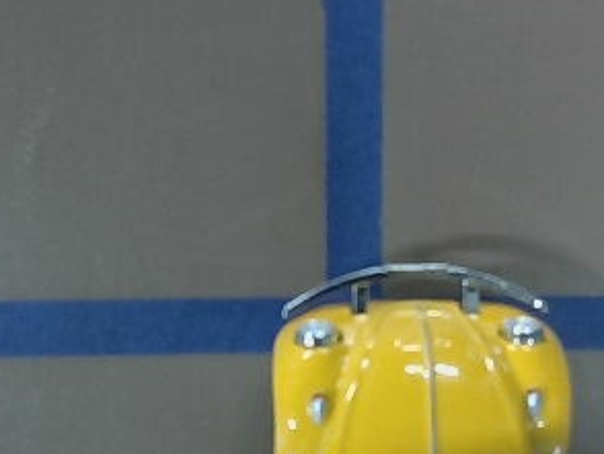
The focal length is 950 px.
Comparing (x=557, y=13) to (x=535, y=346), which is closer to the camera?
(x=535, y=346)

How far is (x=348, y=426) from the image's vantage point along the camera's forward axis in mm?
142

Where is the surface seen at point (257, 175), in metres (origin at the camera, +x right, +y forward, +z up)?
(-0.008, 0.173, 0.009)

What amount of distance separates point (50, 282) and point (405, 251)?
64 millimetres

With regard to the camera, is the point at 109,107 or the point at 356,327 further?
the point at 109,107

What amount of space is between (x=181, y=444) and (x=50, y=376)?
27mm

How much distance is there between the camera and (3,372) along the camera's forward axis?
0.565 feet

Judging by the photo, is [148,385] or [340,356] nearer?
[340,356]

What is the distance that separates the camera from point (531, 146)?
17.3cm

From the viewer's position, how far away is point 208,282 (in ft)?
0.57

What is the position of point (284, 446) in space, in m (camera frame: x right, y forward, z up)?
(-0.003, 0.148, -0.035)

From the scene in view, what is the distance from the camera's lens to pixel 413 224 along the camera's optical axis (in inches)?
6.80

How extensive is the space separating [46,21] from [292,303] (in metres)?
0.07

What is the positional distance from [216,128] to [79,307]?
0.04 metres

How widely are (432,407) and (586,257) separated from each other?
0.165 feet

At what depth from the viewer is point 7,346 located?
0.565ft

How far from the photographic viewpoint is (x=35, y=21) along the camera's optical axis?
17.2cm

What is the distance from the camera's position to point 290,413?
0.15 meters

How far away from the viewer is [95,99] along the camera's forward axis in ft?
0.57

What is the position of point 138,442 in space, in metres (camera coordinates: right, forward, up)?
(-0.030, 0.172, -0.039)

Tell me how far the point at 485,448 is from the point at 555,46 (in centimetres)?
7.6
